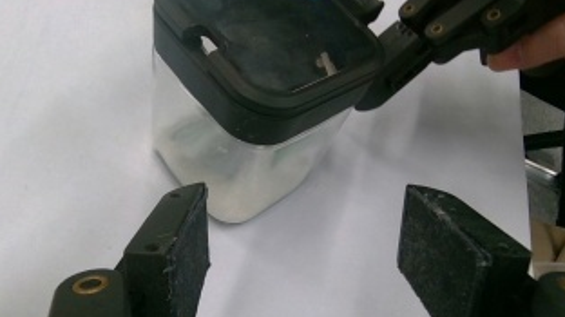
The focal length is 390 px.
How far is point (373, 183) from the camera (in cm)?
23.1
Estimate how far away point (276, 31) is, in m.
0.142
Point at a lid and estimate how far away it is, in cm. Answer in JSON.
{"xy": [270, 53], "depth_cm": 13.6}
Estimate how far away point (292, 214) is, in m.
0.208
